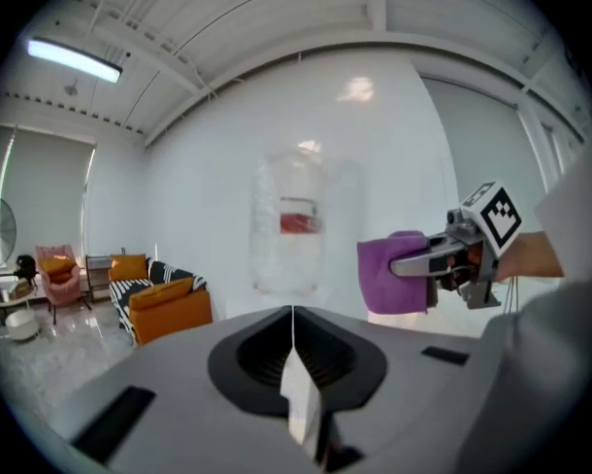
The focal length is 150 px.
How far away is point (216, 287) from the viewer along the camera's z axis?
117.4 centimetres

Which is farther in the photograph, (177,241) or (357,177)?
(177,241)

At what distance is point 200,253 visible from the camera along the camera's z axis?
1.25 m

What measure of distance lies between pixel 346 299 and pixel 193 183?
1.74 metres

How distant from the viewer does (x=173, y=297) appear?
893 millimetres

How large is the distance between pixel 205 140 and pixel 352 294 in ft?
6.48

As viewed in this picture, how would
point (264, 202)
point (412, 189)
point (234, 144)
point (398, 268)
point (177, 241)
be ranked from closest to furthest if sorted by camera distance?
point (398, 268) → point (264, 202) → point (412, 189) → point (234, 144) → point (177, 241)

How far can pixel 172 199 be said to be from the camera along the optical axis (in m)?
1.47

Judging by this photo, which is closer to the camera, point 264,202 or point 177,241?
point 264,202

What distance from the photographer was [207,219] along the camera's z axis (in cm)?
120.7

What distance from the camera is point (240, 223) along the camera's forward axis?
42.09 inches

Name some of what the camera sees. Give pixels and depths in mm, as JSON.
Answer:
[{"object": "bottle", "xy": [293, 225], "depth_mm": 405}, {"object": "cloth", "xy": [384, 287], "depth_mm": 200}]

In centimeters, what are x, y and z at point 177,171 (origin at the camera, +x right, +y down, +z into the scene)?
(-150.5, -83.0, 145.1)

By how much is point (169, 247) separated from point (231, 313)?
1730 millimetres

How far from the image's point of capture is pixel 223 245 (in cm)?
113.3

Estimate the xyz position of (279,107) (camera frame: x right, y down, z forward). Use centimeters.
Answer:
(-13.6, -106.3, 95.8)

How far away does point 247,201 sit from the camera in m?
1.04

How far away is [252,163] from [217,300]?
1.22 meters
